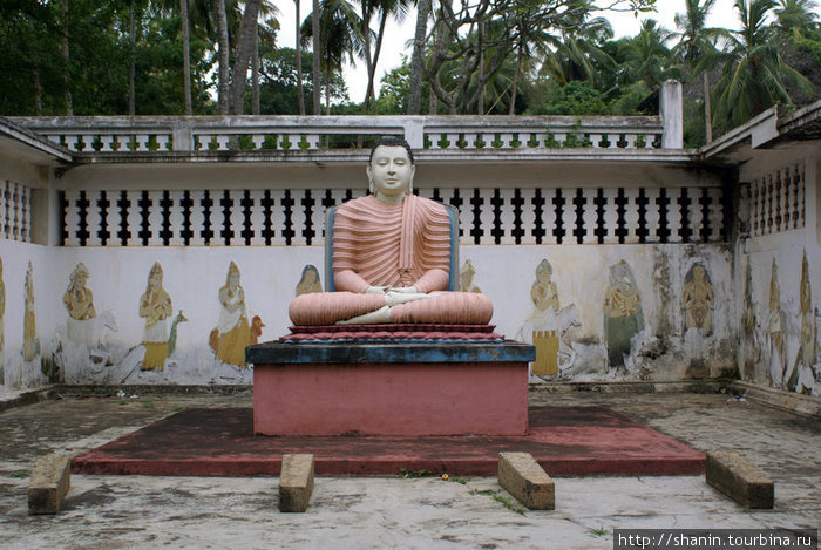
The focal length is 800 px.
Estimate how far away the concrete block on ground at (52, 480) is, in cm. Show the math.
Edge pixels: (49, 454), (49, 515)
Real span ≈ 33.7 cm
Span in the image = 515 − 454 = 61 px
Depth = focal length × real span ÷ span in the image = 800 × 33.7 ÷ 61 = 442.0 cm
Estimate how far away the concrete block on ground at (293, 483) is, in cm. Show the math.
Edge pixels: (297, 453), (296, 513)
Real span ≈ 33.3 cm
Span in the image = √((297 − 296)² + (513 − 453)²) = 60 px
Depth = focal length × real span ÷ span in the image = 800 × 33.3 ÷ 60 = 444.0 cm
